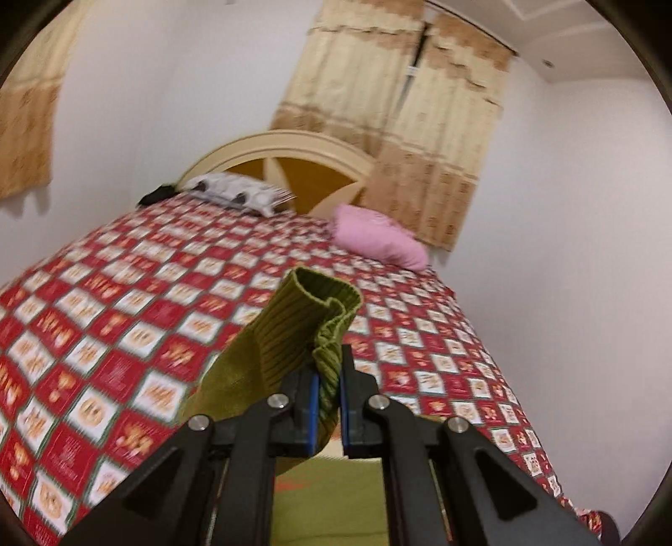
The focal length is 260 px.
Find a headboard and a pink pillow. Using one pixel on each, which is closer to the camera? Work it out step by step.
Headboard: at (330, 152), depth ~ 150.8 cm
Pink pillow: at (365, 232), depth ~ 127.4 cm
Compare the depths: 127.4 < 150.8
Answer: pink pillow
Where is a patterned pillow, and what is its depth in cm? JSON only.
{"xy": [232, 190], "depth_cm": 128.8}
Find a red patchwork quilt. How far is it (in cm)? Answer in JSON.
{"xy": [110, 330], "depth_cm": 36.8}
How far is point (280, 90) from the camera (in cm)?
135.4
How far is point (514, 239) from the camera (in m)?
1.618
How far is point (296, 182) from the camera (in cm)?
159.2
